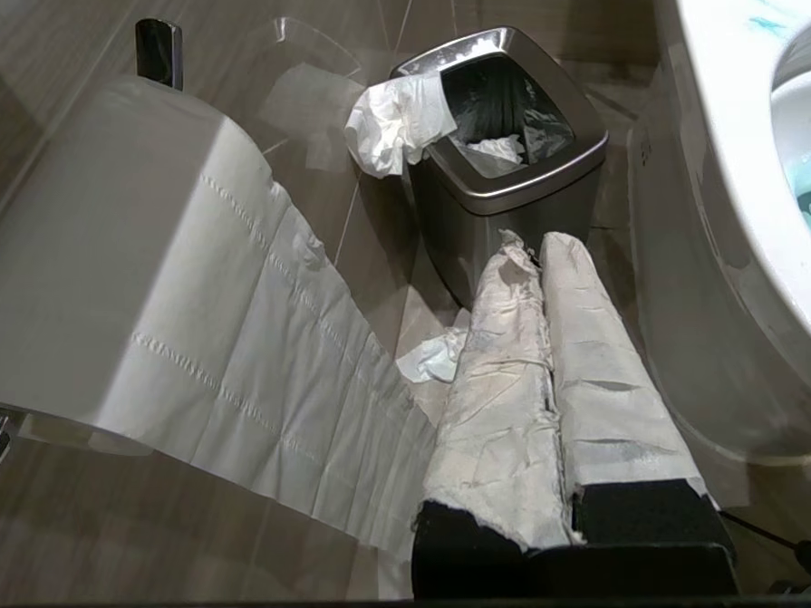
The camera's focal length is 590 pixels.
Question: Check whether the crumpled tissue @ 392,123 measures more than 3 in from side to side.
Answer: Yes.

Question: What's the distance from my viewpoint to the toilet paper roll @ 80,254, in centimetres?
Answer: 16.4 cm.

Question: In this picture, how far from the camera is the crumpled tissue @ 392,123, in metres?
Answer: 0.598 m.

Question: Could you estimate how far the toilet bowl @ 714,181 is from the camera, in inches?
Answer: 17.0 in.

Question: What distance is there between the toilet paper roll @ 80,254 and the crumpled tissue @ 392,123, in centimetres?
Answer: 46.3 cm.

